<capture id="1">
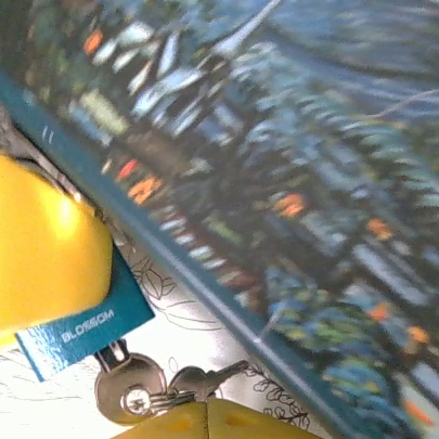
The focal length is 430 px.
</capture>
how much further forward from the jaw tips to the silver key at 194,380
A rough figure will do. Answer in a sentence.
That'd be 2 cm.
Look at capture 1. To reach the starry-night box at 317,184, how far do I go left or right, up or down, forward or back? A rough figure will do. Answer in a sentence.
That's 1 cm right, 6 cm up and 2 cm back.
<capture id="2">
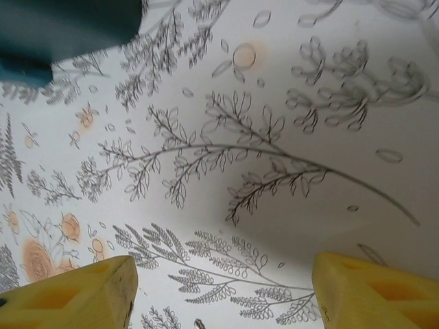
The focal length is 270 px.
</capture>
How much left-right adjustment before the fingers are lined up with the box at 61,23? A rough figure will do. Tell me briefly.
Probably 6 cm left.
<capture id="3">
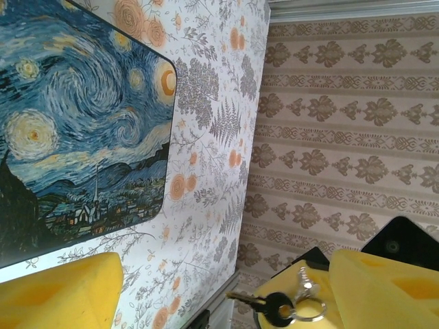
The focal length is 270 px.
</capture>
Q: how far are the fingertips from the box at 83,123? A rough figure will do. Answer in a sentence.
The box at 83,123 is 11 cm away.
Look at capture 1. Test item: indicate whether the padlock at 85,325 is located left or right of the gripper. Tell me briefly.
Hmm, left.
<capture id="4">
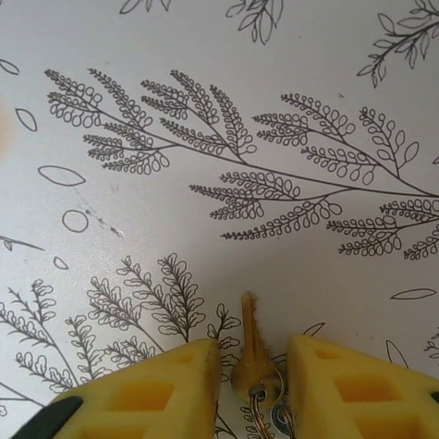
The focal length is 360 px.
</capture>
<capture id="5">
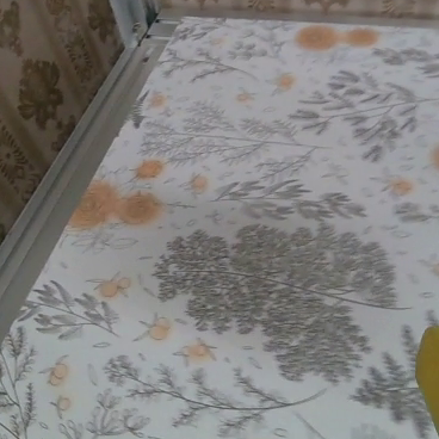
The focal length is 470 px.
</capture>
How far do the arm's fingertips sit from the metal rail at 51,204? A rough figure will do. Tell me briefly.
Roughly 32 cm.
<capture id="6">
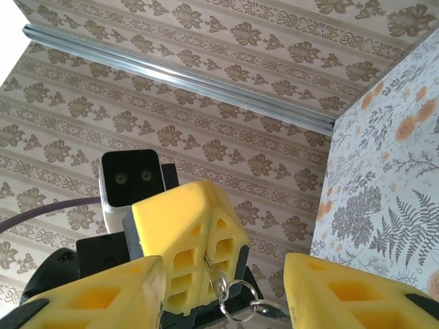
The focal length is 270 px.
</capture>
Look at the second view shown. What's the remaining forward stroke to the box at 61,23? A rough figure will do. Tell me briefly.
4 cm ahead.
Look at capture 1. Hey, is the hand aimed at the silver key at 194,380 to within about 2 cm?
Yes.
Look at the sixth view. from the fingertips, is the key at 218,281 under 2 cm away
No.
